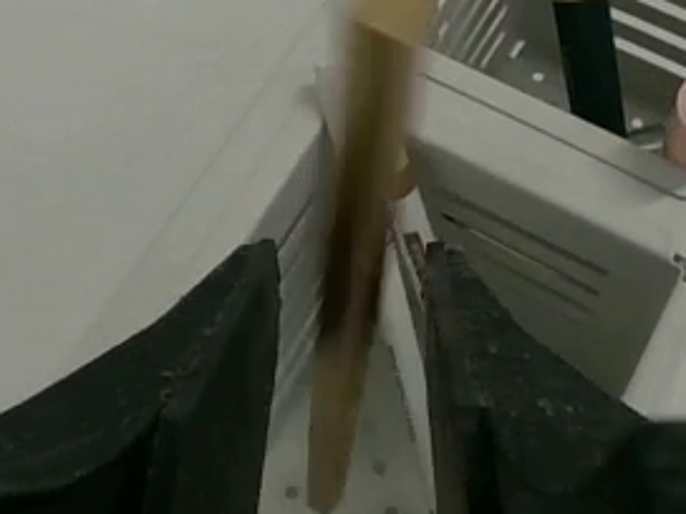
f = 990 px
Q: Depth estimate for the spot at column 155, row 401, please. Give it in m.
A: 0.091 metres.
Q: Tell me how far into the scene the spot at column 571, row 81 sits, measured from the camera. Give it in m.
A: 0.245 metres.
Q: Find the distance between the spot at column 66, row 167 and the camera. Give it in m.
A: 0.347 metres.
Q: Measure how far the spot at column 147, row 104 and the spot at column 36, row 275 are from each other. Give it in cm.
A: 7.0 centimetres.
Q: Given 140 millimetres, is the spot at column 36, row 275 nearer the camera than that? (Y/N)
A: N.
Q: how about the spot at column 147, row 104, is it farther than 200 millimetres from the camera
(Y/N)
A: Y.
